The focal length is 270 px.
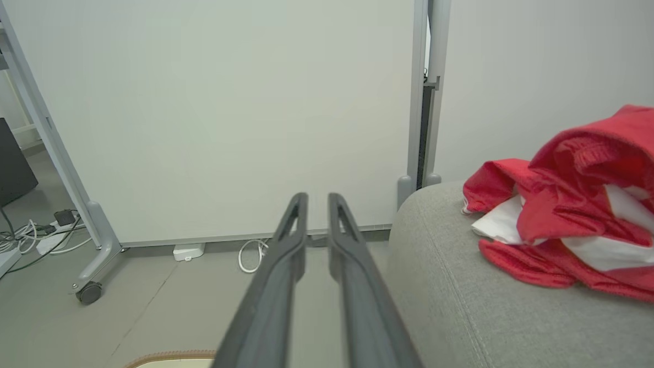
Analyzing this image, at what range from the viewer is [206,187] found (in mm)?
777

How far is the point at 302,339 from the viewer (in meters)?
0.605

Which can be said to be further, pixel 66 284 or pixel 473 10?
pixel 66 284

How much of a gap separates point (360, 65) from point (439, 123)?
250 millimetres

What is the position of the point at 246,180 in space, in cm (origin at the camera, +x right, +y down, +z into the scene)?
(-23.1, -0.8, 76.8)

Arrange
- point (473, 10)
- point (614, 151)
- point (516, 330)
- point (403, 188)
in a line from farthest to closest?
1. point (403, 188)
2. point (473, 10)
3. point (516, 330)
4. point (614, 151)

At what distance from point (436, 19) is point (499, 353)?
2.097ft

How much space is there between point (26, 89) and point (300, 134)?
0.725 meters

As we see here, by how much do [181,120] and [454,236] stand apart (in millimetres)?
683

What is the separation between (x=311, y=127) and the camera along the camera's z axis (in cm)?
70.2

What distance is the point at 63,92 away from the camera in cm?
65.2

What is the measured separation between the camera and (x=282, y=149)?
72.6cm

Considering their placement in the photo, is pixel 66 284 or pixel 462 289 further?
pixel 66 284

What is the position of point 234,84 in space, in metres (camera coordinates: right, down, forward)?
(-0.226, -0.242, 0.653)

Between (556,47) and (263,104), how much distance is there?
2.289 ft

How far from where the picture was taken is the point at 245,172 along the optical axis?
755mm

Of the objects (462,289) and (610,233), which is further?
(462,289)

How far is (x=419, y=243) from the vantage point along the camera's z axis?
0.389 m

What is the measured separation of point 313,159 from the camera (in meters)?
0.740

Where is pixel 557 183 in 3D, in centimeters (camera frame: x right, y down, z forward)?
(22.0, 0.0, 25.6)

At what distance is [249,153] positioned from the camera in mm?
733

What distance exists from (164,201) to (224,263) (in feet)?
0.878

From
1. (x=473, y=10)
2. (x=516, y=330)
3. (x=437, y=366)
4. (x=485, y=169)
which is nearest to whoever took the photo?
(x=516, y=330)
